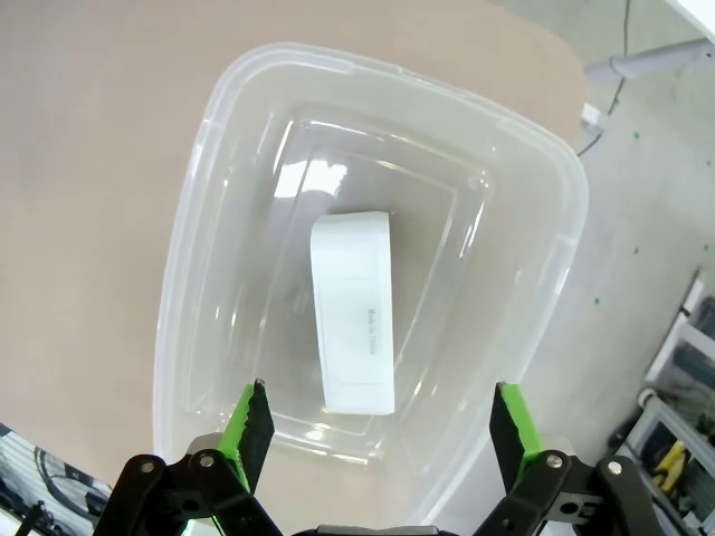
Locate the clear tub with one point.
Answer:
(202, 235)

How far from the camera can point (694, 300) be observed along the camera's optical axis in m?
1.171

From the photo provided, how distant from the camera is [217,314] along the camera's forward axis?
0.290 meters

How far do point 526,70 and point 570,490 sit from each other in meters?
0.292

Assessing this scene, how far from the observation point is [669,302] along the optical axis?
1.188 metres

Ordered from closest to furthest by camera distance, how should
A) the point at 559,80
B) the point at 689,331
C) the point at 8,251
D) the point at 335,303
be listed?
the point at 335,303 → the point at 559,80 → the point at 8,251 → the point at 689,331

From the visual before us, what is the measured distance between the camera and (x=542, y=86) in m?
0.271

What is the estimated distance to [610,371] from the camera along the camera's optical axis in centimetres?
126.5

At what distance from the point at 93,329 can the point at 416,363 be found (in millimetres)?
306

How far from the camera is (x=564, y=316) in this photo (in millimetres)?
1201

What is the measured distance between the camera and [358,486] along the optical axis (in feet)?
1.249

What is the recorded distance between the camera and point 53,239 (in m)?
0.306

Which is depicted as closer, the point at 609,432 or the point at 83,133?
the point at 83,133

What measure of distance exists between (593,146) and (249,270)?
1.153 metres

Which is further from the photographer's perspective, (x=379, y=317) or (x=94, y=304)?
(x=94, y=304)

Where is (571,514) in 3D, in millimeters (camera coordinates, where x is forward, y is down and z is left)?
(81, 60, -54)

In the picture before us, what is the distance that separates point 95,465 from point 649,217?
1540mm

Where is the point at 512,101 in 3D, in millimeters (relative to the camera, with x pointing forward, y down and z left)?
(275, -134, -117)
